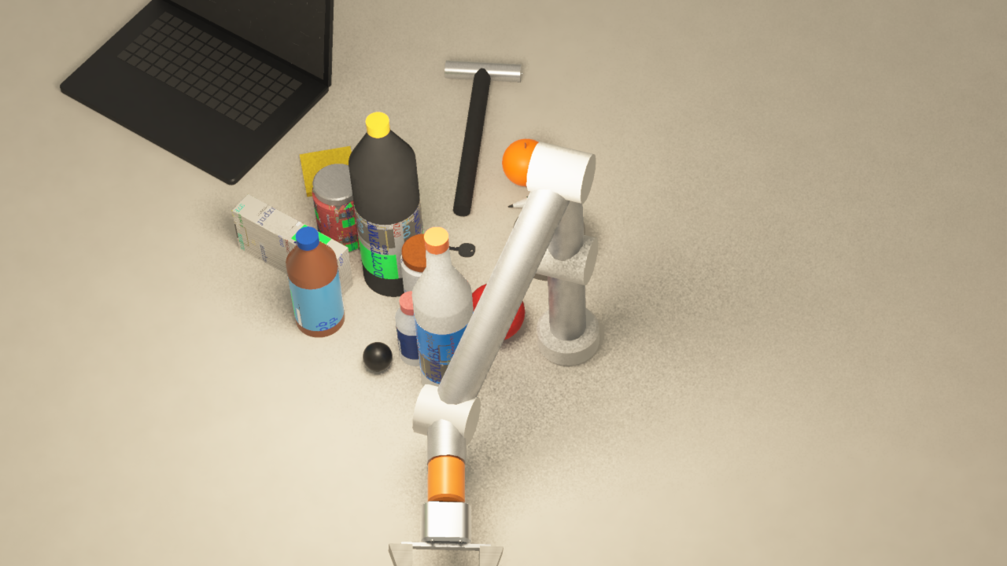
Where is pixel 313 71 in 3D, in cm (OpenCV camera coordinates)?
(-27.6, -30.7, 359.8)

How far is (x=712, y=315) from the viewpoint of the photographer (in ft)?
10.916

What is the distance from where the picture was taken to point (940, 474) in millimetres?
3156

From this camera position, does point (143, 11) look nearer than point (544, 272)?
No

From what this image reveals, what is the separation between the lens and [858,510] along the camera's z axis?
3128 mm

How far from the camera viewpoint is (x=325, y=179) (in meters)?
3.350

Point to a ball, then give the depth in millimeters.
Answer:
(377,356), 3262 millimeters

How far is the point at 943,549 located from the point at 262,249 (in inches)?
39.61

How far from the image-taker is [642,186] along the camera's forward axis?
11.390 ft

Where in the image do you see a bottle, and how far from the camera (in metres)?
(315,285), 3.242 metres

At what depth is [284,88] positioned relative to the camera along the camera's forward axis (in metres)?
3.597

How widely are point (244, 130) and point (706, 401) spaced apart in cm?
80.3

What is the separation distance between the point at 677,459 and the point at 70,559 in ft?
2.574

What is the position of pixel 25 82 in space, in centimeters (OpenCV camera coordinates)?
(-70.4, -29.5, 364.2)

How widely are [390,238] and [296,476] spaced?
33.9cm

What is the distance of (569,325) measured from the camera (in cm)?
324.0

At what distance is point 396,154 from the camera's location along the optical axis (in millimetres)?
3176

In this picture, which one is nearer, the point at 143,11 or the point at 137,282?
the point at 137,282

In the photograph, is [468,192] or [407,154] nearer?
[407,154]
